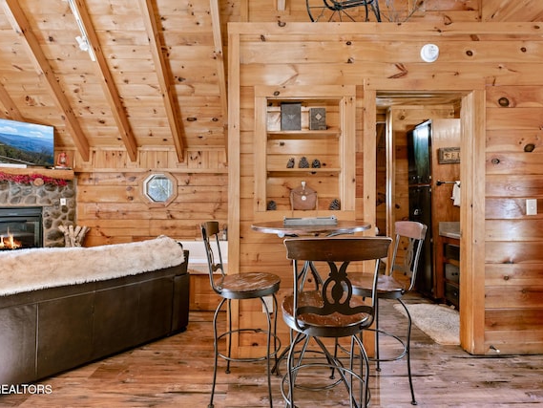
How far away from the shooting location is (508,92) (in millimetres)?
2530

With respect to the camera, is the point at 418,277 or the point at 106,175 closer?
the point at 418,277

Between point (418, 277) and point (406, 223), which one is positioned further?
point (418, 277)

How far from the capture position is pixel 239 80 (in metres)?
2.52

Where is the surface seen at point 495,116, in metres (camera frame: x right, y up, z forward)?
(1.75, 0.68, 2.52)

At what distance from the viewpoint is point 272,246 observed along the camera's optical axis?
253 centimetres

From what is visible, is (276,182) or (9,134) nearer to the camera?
(276,182)

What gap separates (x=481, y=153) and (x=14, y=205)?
552 centimetres

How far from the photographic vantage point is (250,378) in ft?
7.09

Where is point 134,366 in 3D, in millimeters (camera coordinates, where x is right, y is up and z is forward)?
(-976, -1151, 2297)

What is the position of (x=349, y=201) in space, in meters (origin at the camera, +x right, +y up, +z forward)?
(0.61, 0.02, 2.54)

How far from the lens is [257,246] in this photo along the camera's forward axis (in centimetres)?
253

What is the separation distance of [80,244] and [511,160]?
216 inches

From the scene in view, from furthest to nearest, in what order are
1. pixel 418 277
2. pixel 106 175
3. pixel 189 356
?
pixel 106 175, pixel 418 277, pixel 189 356

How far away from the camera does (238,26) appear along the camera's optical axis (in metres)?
2.51

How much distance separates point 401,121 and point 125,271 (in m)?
3.93

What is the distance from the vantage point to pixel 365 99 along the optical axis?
2536 millimetres

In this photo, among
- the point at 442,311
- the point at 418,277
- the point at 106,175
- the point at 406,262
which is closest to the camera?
the point at 406,262

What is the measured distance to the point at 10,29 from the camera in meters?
3.60

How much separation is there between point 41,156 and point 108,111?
1193 mm

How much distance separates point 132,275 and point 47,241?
3165 mm

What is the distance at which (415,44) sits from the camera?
8.35 ft

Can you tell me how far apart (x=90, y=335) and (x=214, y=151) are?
3.41 meters
